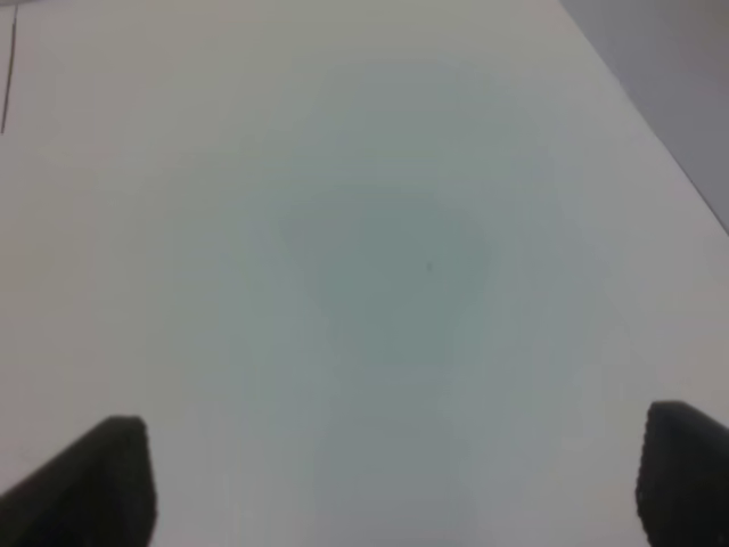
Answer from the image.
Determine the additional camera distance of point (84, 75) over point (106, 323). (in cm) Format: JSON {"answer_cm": 15.0}
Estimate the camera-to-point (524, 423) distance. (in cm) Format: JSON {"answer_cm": 38.3}
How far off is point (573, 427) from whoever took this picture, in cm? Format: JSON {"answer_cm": 38.3}
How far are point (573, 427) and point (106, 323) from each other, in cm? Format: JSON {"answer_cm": 27.7}
